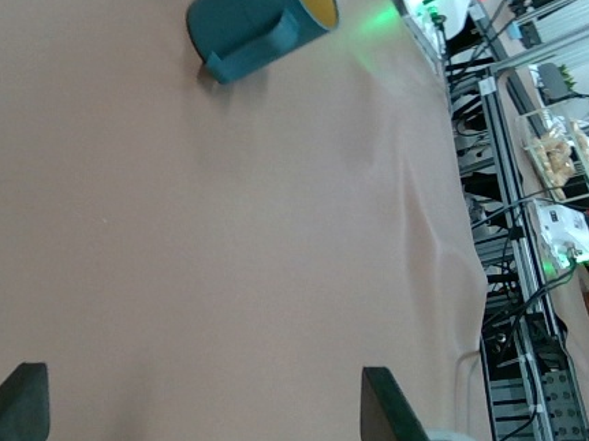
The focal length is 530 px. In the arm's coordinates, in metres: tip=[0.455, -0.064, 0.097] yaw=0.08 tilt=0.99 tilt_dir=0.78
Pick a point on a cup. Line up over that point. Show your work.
Cup: at (256, 14)
Spot straight below the gripper: (29, 399)
Gap right in the picture ≈ 0.099 m
Gap up in the picture ≈ 0.259 m
Picture right, in the arm's axes = (cos(yaw), sin(yaw)) = (cos(0.08), sin(0.08)) = (0.997, 0.080)
Picture up, in the arm's axes = (-sin(yaw), cos(yaw)) = (-0.080, 0.997)
Move = gap right * picture right + gap up * picture up = 0.099 * (0.997, 0.080) + 0.259 * (-0.080, 0.997) = (0.078, 0.266) m
Target = tip + move = (0.455, -0.064) + (0.078, 0.266) = (0.533, 0.202) m
Length of the move = sqrt(0.078^2 + 0.266^2) = 0.277 m
Lined up to begin with (within 0.02 m)? 0.277 >= 0.02, so no
